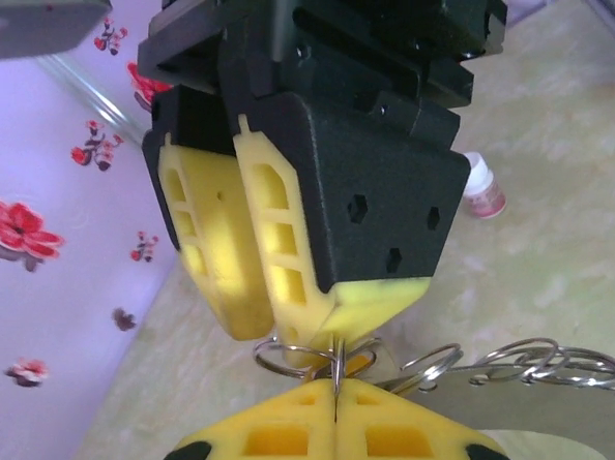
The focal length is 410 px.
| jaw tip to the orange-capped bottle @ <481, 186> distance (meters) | 0.254 |
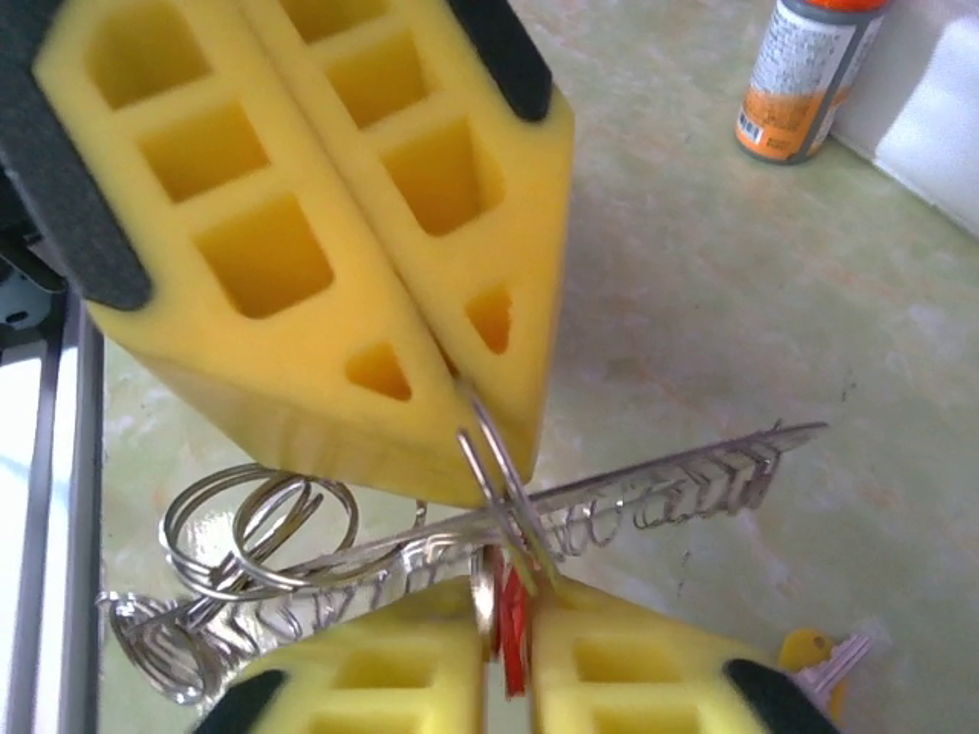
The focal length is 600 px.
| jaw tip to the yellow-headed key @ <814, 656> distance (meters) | 0.180 |
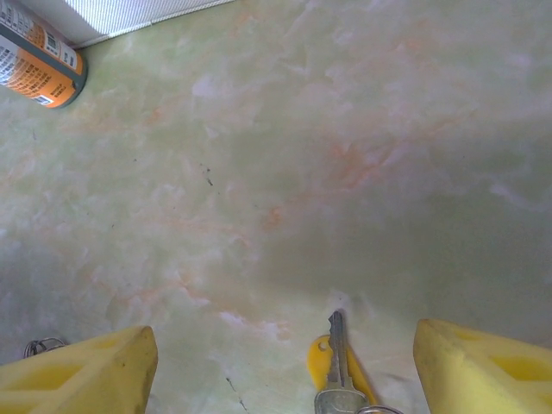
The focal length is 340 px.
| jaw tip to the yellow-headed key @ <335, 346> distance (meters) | 0.072 |
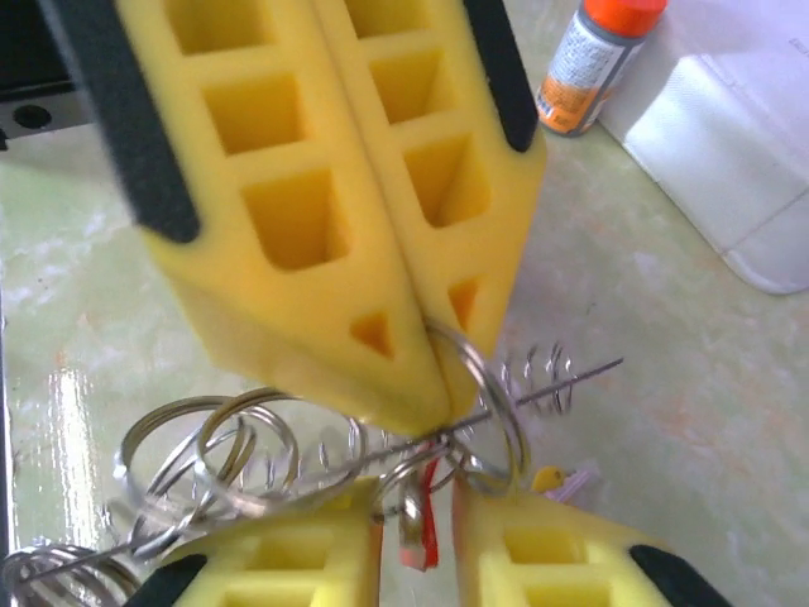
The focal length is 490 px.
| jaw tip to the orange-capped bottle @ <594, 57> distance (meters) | 0.349 |
